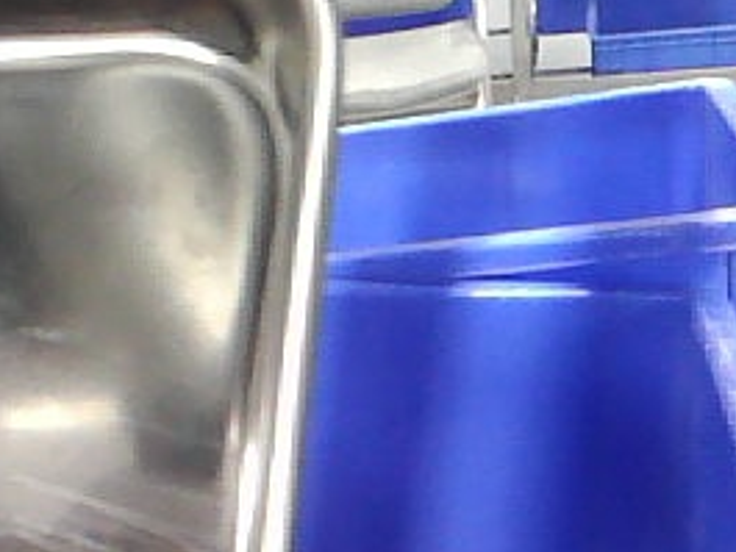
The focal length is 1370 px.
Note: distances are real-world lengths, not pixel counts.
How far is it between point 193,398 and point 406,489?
0.453 meters

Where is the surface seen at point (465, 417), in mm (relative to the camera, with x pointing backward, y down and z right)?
(-622, 64, 43)

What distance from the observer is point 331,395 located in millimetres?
623

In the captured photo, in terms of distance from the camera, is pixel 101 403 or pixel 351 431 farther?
pixel 351 431

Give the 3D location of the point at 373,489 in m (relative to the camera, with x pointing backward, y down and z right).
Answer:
(-0.655, 0.103, 0.003)

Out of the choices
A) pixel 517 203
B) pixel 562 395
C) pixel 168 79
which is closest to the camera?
pixel 168 79

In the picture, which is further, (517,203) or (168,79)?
(517,203)

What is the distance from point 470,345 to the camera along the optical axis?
602mm

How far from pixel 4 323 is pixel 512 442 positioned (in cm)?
43.3

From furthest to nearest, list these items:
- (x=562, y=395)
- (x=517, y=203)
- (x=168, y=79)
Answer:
(x=517, y=203) → (x=562, y=395) → (x=168, y=79)

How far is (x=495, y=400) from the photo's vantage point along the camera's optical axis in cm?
61.7

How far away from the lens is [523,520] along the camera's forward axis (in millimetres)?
646

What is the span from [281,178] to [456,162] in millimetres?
714

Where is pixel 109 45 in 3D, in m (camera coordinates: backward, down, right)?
(-0.213, -0.036, -0.040)

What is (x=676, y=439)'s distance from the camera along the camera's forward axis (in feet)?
1.902

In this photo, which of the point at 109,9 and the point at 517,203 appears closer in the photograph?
the point at 109,9

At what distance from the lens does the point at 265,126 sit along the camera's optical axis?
0.209 m

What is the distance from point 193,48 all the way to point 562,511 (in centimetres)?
47.2

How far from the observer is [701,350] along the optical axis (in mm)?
552

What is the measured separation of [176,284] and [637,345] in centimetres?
40.9

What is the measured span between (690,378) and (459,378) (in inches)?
3.95

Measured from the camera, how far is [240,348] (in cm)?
20.8

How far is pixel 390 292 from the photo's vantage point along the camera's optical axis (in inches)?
23.84
